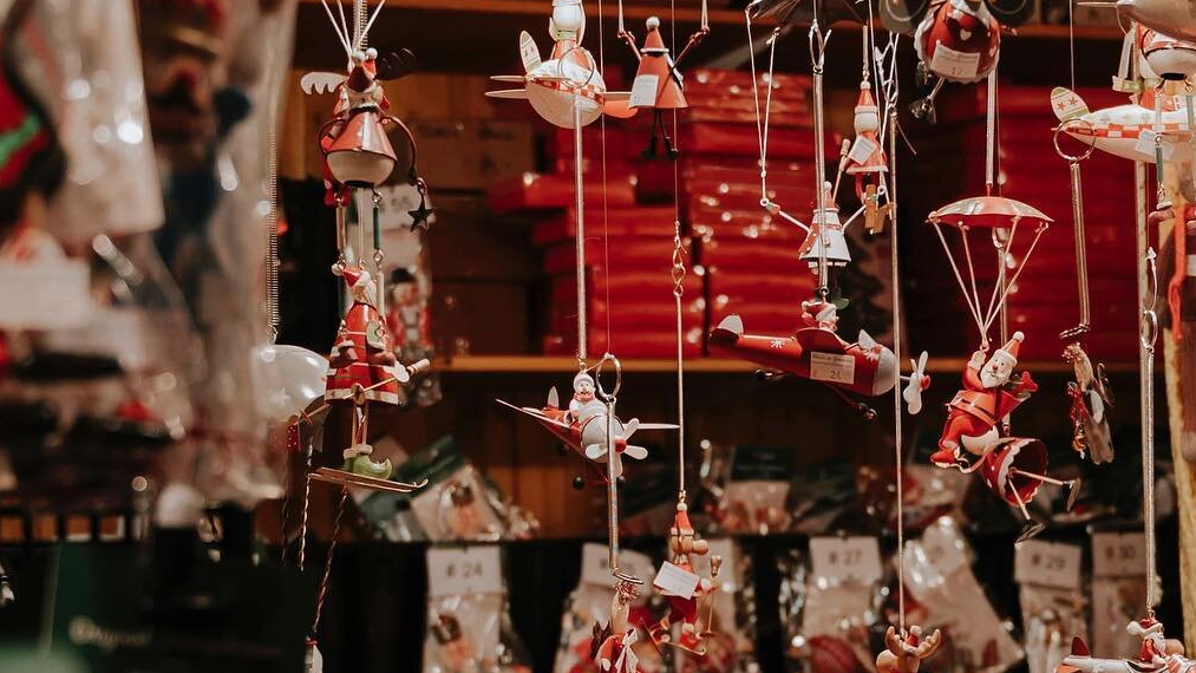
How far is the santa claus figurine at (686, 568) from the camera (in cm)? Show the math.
Edge pixels: (687, 509), (671, 640)
True size ~ 19.7 cm
Size in pixels = sqrt((687 - 671)**2 + (640 - 509)**2) = 132 px
Focal length ~ 2060 px
Depth = focal length * true size / size in pixels = 2060 * 19.7 / 132 = 307.4 cm
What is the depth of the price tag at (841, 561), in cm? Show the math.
Edge pixels: (810, 561), (881, 561)
True size ~ 15.2 cm
Size in pixels = 881 - 810 = 71 px
Depth = focal length * true size / size in pixels = 2060 * 15.2 / 71 = 441.0 cm
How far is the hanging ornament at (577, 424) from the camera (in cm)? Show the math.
Edge pixels: (500, 404), (675, 430)
True size ~ 26.3 cm
Size in pixels = sqrt((675 - 500)**2 + (430 - 404)**2) = 177 px
Depth = focal length * true size / size in pixels = 2060 * 26.3 / 177 = 306.1 cm
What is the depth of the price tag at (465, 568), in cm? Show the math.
Edge pixels: (427, 573), (502, 569)
True size ~ 14.9 cm
Size in pixels = sqrt((502 - 427)**2 + (573 - 569)**2) = 75 px
Depth = focal length * true size / size in pixels = 2060 * 14.9 / 75 = 409.3 cm
